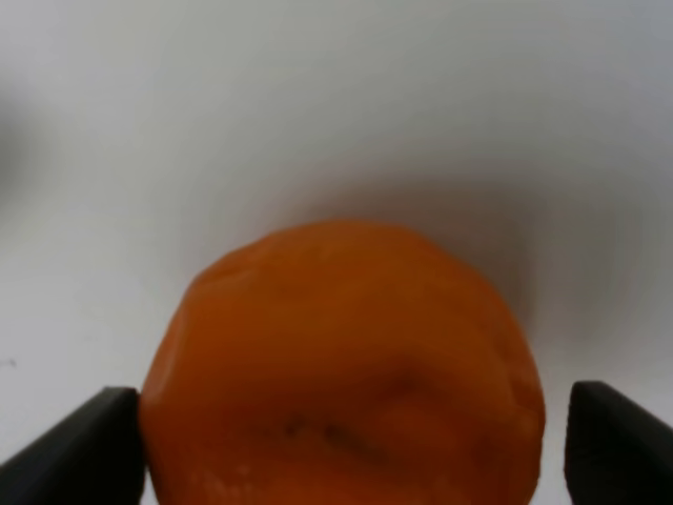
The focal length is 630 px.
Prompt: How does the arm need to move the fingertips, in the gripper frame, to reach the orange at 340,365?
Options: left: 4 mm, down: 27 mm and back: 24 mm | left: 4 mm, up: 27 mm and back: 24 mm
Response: left: 4 mm, up: 27 mm and back: 24 mm

